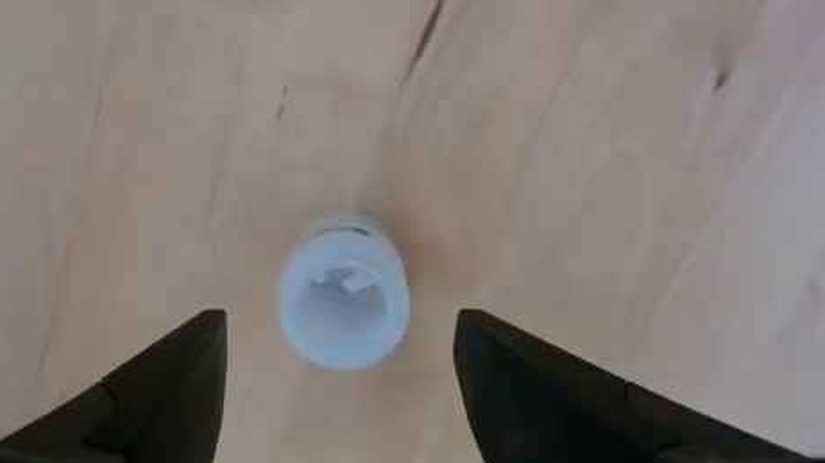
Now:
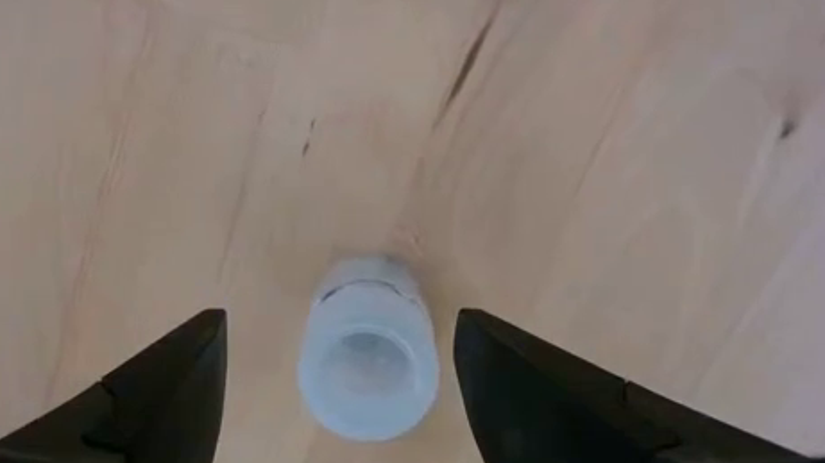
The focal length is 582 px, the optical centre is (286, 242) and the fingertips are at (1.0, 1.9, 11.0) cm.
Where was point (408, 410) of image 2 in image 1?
[384, 337]
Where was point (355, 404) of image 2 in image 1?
[335, 336]
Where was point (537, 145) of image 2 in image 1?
[496, 102]
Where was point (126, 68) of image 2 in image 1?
[105, 43]
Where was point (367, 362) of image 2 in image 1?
[343, 296]
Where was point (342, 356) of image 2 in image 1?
[320, 293]
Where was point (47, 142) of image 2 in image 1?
[31, 119]
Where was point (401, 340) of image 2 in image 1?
[374, 275]
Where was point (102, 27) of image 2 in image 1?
[81, 4]
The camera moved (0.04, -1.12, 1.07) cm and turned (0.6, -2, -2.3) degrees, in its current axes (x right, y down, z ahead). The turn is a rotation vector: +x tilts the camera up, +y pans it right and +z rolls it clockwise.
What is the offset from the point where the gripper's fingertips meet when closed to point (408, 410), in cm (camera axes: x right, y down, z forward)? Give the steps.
Match in image 1: (384, 337)
Lens distortion: small
Without the rotation = (384, 337) rotated by (-0.6, 2, 2.3) degrees = (401, 348)
Disparity in y = 348 − 410 = -62 px
Pixels from centre = 348 − 242 = 106 px
Depth = (focal length × move down − pixels from centre × move ahead) ÷ disparity = (582 × (-1.12) − 106 × 1.07) ÷ (-62) = (-651.84 − 113.42) ÷ (-62) = -765.26 ÷ (-62) = 12.3 cm
Right of the camera = (x − centre x) × depth ÷ focal length = (408 − 286) × 12.3 ÷ 582 = 2.6 cm
Down from the camera = (y − centre y) × depth ÷ focal length = (410 − 242) × 12.3 ÷ 582 = 3.6 cm
Offset = (right, down, depth) − fingertips = (2.6, 3.6, 12.3) − (1.0, 1.9, 11.0) = (1.6, 1.7, 1.3) cm
Would the fingertips close on that exact spot? no
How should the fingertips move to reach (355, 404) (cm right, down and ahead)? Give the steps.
Match in image 1: (335, 336)
Lens distortion: small
Without the rotation = (335, 336) rotated by (-0.6, 2, 2.3) degrees = (352, 345)
Disparity in y = 345 − 404 = -59 px
Pixels from centre = 345 − 242 = 103 px
Depth = (focal length × move down − pixels from centre × move ahead) ÷ disparity = (582 × (-1.12) − 103 × 1.07) ÷ (-59) = (-651.84 − 110.21) ÷ (-59) = -762.05 ÷ (-59) = 12.9 cm
Right of the camera = (x − centre x) × depth ÷ focal length = (355 − 286) × 12.9 ÷ 582 = 1.5 cm
Down from the camera = (y − centre y) × depth ÷ focal length = (404 − 242) × 12.9 ÷ 582 = 3.6 cm
Offset = (right, down, depth) − fingertips = (1.5, 3.6, 12.9) − (1.0, 1.9, 11.0) = (0.5, 1.7, 1.9) cm
Would the fingertips close on that exact spot? no
